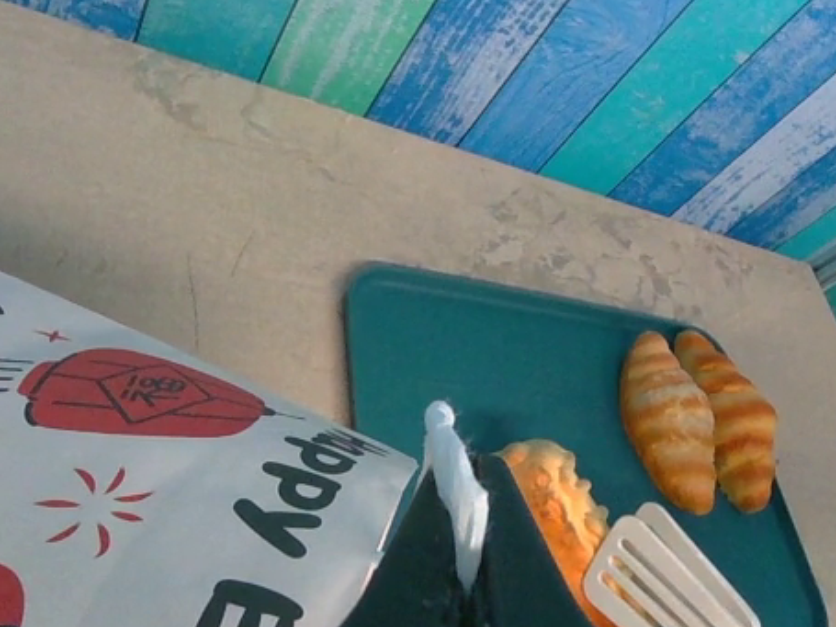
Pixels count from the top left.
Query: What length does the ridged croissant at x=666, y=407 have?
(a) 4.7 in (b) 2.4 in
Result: a
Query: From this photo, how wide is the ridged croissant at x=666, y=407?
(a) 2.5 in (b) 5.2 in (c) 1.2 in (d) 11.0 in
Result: a
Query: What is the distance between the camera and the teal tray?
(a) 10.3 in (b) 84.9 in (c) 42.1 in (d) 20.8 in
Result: d
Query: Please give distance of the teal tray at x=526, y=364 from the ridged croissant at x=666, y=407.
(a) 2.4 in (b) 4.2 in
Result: b
